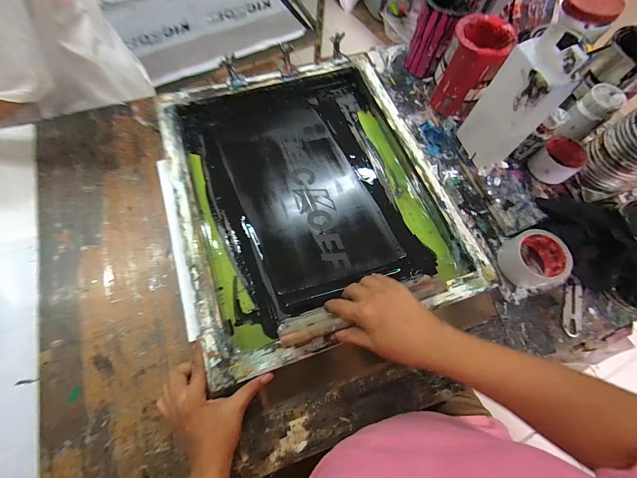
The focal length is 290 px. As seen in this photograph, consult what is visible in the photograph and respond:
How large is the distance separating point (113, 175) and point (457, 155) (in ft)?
2.287

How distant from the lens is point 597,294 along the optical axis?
20.07 inches

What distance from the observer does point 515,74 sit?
451 millimetres

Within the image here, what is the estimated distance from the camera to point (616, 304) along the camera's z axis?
507 mm

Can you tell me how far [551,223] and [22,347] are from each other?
0.915 meters

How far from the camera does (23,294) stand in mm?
471

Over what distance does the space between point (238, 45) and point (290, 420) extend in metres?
1.478

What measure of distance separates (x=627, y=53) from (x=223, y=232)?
2.573 feet

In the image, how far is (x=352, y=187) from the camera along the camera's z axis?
0.563 m

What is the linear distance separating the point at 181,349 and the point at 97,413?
0.137 m

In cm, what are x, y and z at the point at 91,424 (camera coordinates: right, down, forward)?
(-32.4, 26.5, 41.2)

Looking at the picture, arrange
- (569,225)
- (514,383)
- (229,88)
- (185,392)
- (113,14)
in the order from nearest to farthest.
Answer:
(514,383) → (185,392) → (569,225) → (229,88) → (113,14)

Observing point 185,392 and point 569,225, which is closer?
point 185,392

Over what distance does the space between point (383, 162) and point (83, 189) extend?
1.931 ft

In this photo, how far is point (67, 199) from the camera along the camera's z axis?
549 mm

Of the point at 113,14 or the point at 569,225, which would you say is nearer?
the point at 569,225

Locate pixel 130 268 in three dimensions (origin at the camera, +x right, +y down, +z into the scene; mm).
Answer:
(-325, 51, 500)

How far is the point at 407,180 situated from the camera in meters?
0.570

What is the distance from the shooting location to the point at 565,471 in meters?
0.231

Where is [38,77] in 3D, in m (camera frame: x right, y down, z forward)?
(-0.459, -0.265, 0.473)

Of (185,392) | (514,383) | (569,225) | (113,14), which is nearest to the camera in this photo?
(514,383)

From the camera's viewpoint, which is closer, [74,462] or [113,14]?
[74,462]

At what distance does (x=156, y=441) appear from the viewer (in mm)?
411
